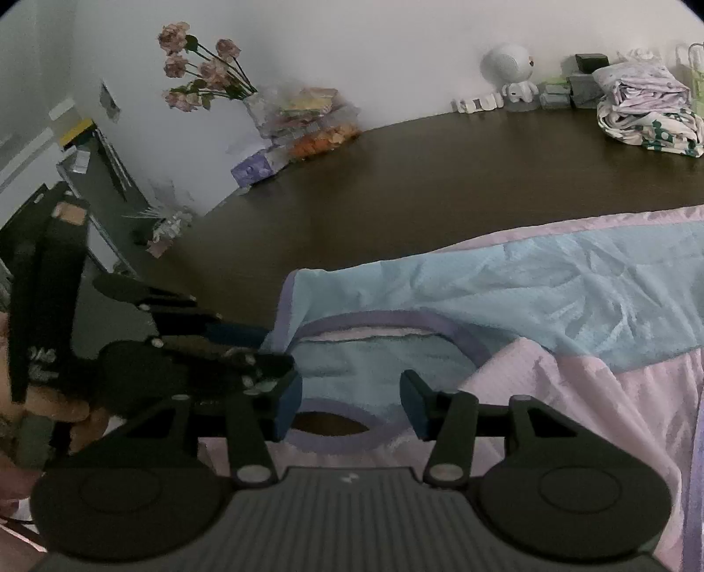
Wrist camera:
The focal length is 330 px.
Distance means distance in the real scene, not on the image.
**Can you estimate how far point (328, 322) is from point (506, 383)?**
About 150 mm

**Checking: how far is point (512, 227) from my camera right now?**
About 257 mm

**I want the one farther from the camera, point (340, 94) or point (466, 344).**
Point (340, 94)

